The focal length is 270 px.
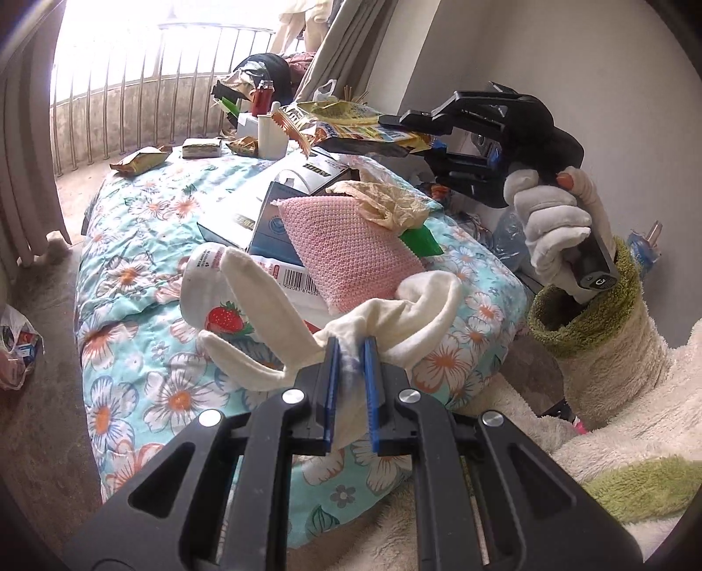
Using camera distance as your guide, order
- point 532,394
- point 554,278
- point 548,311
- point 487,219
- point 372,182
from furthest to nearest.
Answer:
point 487,219, point 532,394, point 372,182, point 548,311, point 554,278

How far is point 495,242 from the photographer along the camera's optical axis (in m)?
1.52

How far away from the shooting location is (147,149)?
1.108ft

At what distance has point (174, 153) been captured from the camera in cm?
39.2

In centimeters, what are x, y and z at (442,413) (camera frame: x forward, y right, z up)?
(6.9, 2.6, -3.9)

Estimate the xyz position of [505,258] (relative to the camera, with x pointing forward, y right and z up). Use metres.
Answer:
(1.483, 0.949, 0.136)

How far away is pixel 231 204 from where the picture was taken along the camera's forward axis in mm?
261

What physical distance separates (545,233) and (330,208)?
163mm

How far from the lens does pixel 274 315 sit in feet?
0.40

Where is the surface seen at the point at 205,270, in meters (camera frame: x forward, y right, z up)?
(0.159, -0.097, 0.006)

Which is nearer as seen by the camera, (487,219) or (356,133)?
(356,133)

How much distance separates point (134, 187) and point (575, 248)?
0.52 m

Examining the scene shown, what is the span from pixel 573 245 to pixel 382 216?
0.15 m

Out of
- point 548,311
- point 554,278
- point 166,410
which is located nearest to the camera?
point 166,410

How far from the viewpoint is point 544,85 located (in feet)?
3.42

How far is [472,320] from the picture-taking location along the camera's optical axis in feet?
0.97

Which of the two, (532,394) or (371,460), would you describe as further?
(532,394)

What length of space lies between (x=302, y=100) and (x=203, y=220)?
4.583ft

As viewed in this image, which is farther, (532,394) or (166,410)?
(532,394)

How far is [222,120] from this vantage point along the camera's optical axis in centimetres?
185.7

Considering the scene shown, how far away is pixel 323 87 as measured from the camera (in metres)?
1.19

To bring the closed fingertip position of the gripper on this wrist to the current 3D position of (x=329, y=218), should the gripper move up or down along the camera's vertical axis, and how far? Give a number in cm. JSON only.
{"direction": "up", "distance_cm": 8.1}

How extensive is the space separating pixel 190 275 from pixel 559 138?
301 mm

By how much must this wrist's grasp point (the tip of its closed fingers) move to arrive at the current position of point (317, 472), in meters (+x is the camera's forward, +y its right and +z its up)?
(0.011, -0.023, -0.090)

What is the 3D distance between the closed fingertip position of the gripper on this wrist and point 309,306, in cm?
6.0

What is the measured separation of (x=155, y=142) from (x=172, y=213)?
2.15m

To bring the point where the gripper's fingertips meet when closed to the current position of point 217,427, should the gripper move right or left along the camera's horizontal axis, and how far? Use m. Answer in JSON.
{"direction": "left", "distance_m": 0.038}
